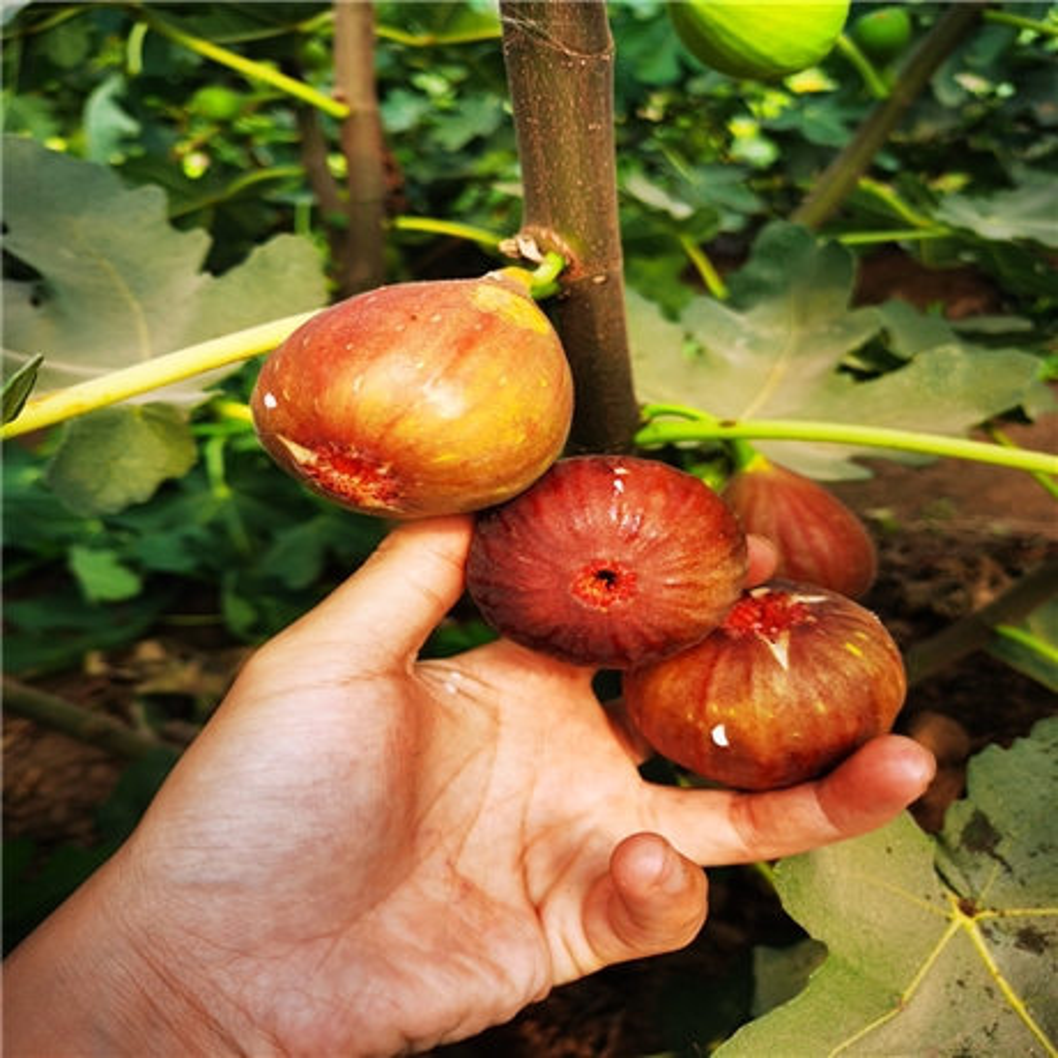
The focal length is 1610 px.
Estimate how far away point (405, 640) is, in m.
0.383
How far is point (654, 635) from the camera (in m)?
0.339
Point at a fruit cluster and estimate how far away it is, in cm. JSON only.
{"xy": [592, 527], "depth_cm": 33.8}
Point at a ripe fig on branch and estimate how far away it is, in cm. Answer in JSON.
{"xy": [419, 399], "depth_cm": 30.8}
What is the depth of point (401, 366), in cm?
30.9
